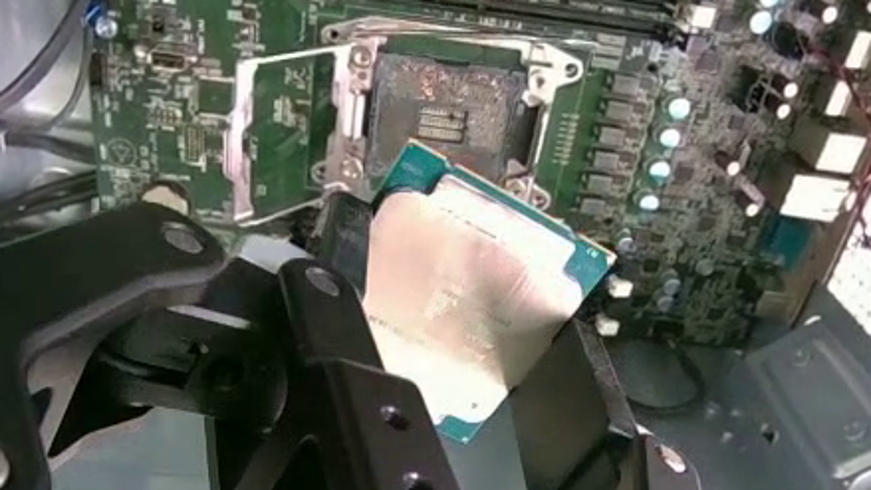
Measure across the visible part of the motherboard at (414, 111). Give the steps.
True size: about 29.4 cm
Edges: (94, 111), (820, 111)
Size in pixels = 820 - 94 = 726 px
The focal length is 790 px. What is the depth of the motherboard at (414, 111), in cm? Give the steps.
Depth = focal length * true size / size in pixels = 790 * 29.4 / 726 = 32.0 cm
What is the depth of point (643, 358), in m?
0.366
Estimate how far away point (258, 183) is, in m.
0.338
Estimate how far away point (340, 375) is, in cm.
9.0
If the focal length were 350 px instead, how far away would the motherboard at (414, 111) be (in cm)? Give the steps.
Depth = focal length * true size / size in pixels = 350 * 29.4 / 726 = 14.2 cm
